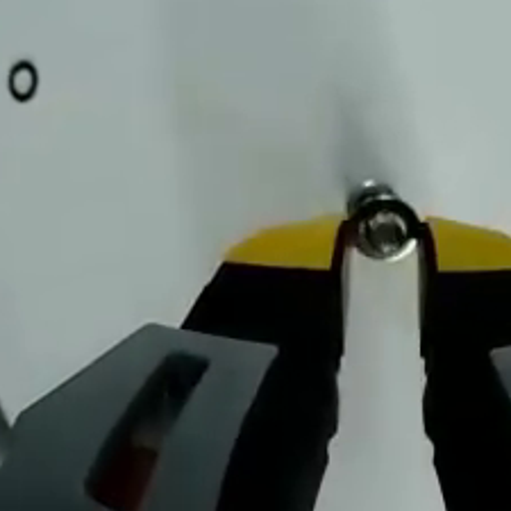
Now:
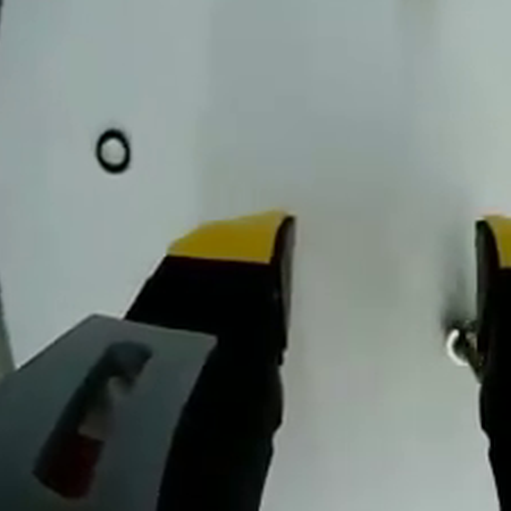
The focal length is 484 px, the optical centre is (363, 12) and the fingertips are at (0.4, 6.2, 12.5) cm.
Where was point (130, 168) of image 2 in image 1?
[37, 94]
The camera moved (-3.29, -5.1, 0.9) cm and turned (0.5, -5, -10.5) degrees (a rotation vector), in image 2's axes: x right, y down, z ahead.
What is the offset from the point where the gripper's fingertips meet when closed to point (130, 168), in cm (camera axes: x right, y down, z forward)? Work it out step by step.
Match in image 1: (37, 94)
Lens distortion: too large to triangulate
Estimated depth ≈ 17.4 cm
Right of the camera ≈ -9.5 cm
Down from the camera ≈ 6.4 cm
From the fingertips = (right, down, depth) - fingertips = (-9.5, 6.4, 17.4) - (0.4, 6.2, 12.5) = (-9.9, 0.2, 4.9) cm
Would the fingertips close on that exact spot? no
